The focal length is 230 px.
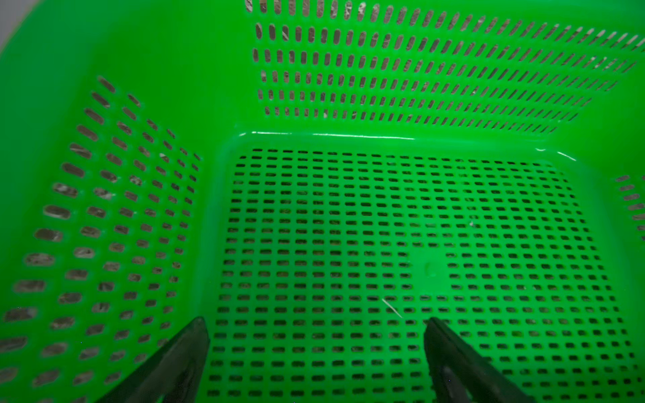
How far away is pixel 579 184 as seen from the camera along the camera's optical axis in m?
0.189

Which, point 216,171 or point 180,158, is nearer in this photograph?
point 180,158

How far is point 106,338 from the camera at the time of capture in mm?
91

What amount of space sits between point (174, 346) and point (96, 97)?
0.092 meters

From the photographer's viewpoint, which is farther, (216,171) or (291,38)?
(216,171)

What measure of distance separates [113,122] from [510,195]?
0.844 feet

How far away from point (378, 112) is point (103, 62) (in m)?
0.157

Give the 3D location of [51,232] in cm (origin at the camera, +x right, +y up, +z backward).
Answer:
(-8.7, -1.0, -7.4)

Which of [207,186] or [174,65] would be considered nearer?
[174,65]

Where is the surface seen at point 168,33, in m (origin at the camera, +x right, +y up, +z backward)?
(-0.068, 0.074, -0.106)

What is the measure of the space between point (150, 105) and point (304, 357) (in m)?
0.152

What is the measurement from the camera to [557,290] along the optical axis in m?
0.159

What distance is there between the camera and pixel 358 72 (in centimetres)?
14.8

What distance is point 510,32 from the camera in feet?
0.429

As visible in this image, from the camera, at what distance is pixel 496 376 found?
0.203ft

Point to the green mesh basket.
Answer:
[140,70]

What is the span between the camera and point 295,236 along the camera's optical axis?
0.156m

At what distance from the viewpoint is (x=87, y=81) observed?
0.084m
